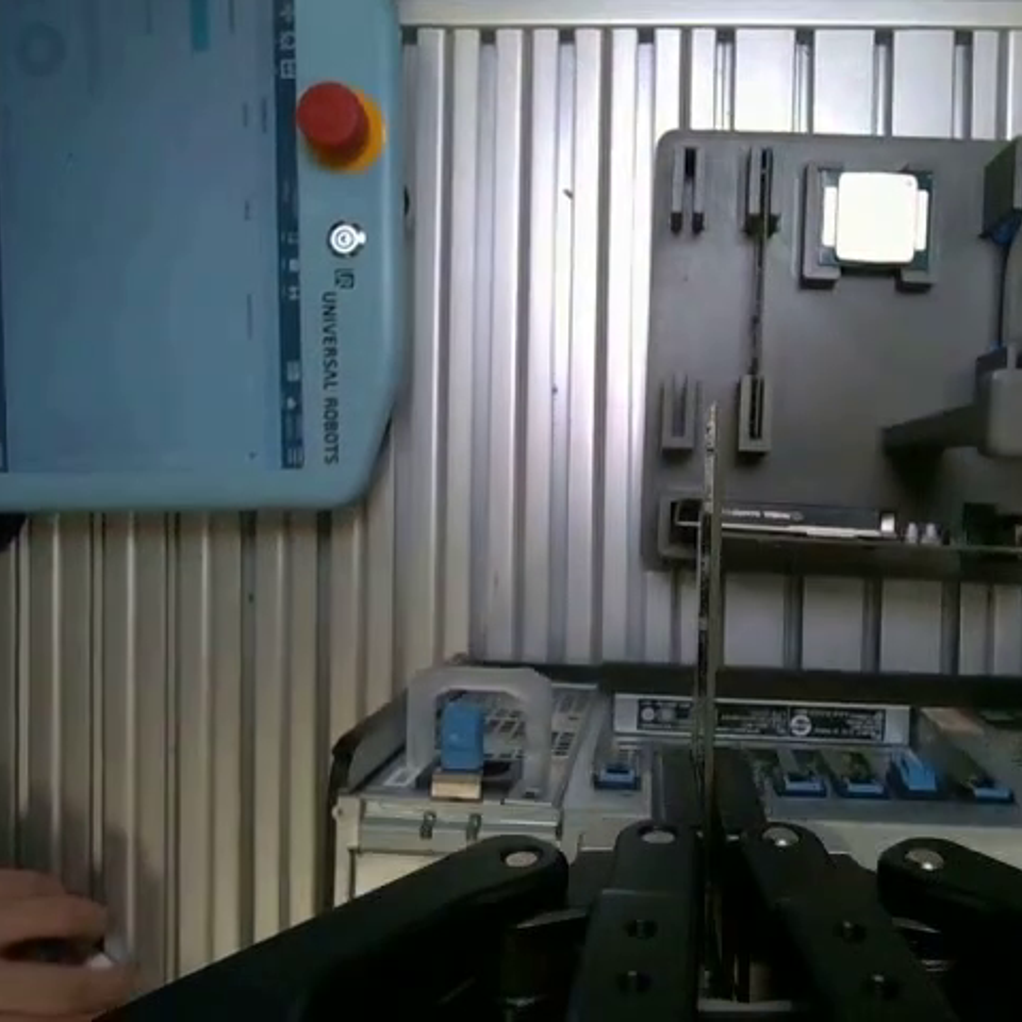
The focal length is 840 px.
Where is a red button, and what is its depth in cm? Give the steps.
Position in the image: (331, 118)
Edge pixels: (307, 139), (360, 104)
Size in pixels = √((360 - 307)² + (139 - 104)²) = 64 px
Real size ≈ 2.8 cm
Distance from the camera = focal length · real size / size in pixels = 840 · 2.8 / 64 = 36.8 cm
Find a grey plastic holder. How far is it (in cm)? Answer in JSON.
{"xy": [524, 686], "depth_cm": 28.8}
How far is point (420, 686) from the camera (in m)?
0.285
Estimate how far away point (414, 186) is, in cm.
42.4
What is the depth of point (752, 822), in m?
0.117
